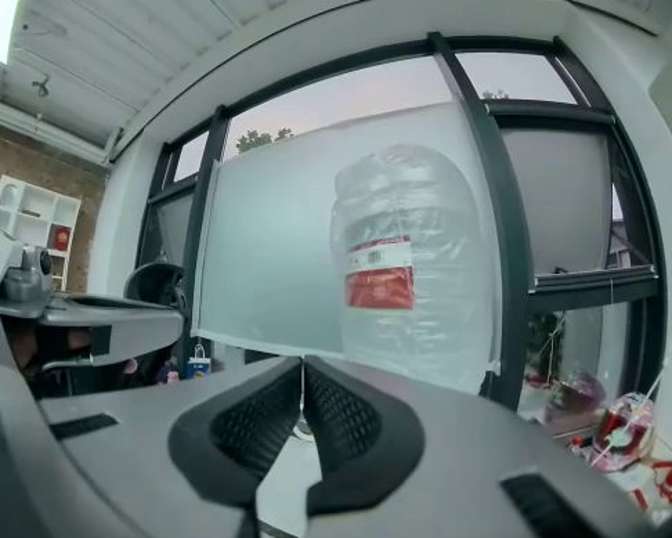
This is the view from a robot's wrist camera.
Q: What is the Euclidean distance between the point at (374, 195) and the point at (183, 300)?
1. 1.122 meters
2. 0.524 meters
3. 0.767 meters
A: 3
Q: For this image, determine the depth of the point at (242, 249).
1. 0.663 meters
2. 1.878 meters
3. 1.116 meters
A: 3
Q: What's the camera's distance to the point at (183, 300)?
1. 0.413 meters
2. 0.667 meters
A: 2
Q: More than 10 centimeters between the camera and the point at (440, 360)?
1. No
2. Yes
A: 2
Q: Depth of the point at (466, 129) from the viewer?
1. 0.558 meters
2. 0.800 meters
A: 2
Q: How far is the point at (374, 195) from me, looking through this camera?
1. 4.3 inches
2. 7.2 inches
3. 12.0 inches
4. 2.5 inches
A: 3
